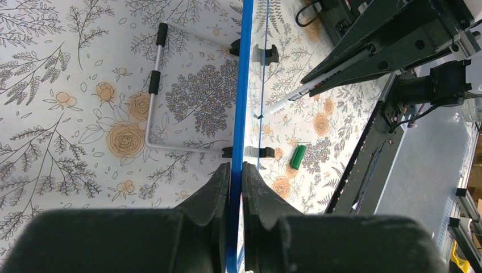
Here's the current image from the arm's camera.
How far is the marker near (316, 82) from my fingertips (mm)? No need to be exact. Return JSON. -> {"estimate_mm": 147}
